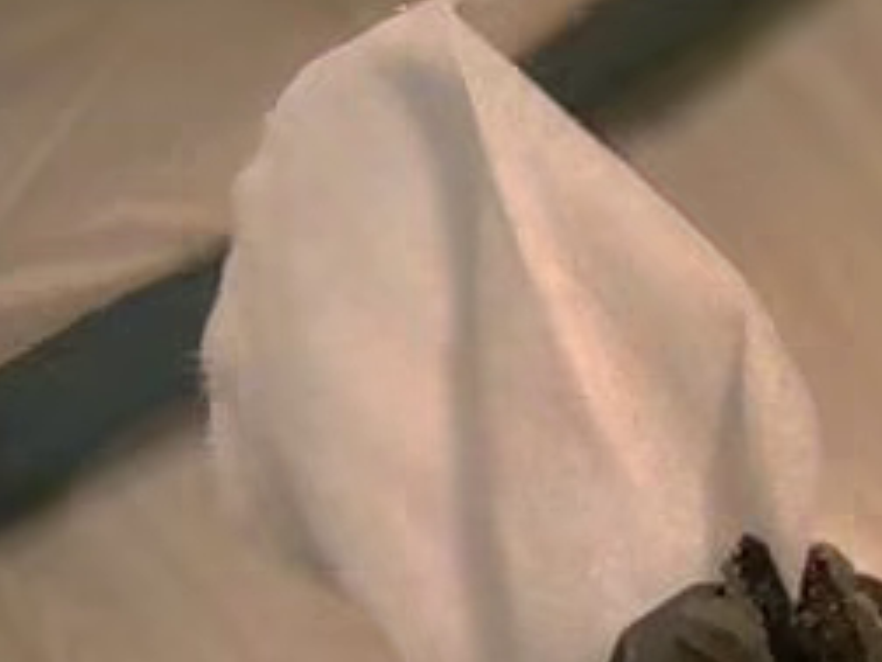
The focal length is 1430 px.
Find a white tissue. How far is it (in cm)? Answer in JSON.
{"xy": [509, 408], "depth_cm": 11.9}
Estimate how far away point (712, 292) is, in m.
0.12
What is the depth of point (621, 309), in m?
0.12
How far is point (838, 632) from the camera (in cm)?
8.2
